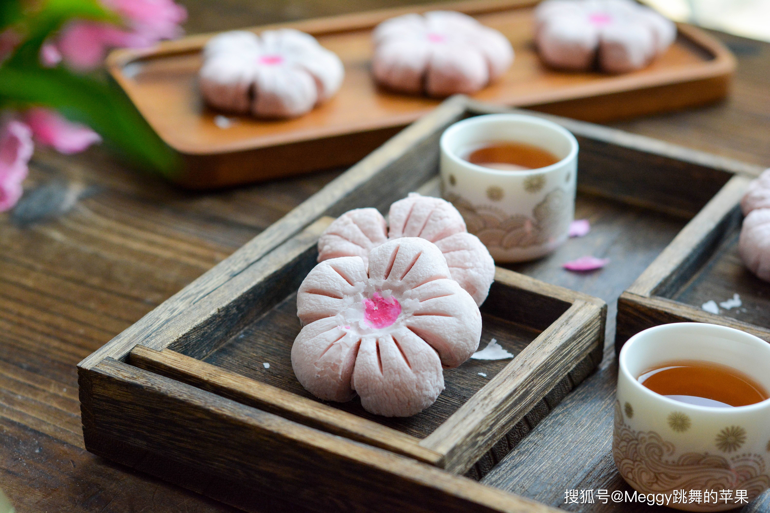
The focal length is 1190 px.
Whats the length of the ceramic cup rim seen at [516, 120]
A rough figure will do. Somewhere around 62 mm.
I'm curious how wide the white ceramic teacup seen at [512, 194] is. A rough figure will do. Probably around 58 mm.
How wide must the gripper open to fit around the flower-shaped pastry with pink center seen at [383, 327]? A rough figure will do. Just about 67 mm.
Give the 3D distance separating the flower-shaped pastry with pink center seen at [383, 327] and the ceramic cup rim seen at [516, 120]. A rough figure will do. They're about 158 mm apart.
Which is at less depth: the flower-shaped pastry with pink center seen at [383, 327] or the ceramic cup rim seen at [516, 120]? Should be the flower-shaped pastry with pink center.
